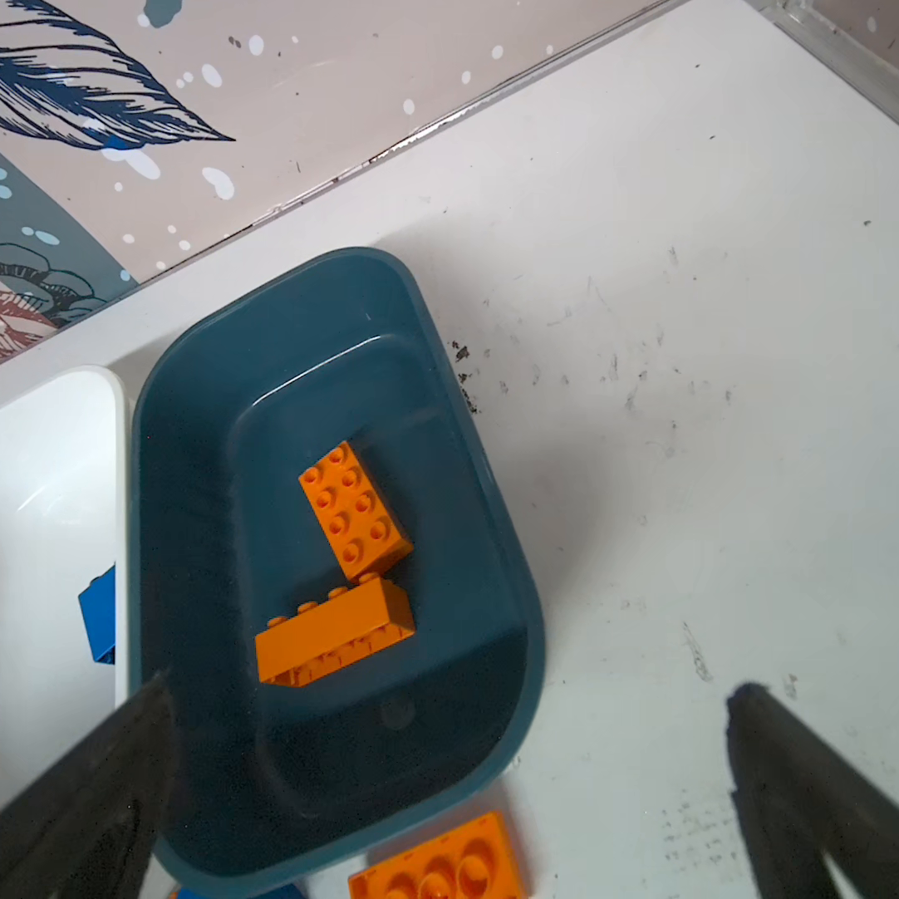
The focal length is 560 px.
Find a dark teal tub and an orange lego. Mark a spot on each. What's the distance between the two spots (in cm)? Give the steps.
Dark teal tub: at (317, 768), depth ~ 24.7 cm
Orange lego: at (367, 540), depth ~ 26.7 cm
Offset across the image ~ 9.2 cm
Depth offset = 26.7 - 24.7 = 2.0 cm
Total distance = sqrt(offset across the image**2 + depth offset**2) = sqrt(9.2**2 + 2.0**2) = 9.4 cm
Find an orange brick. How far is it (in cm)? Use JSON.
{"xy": [362, 620], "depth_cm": 23.9}
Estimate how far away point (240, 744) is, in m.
0.251
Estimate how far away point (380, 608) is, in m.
0.238
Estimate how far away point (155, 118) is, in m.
0.411
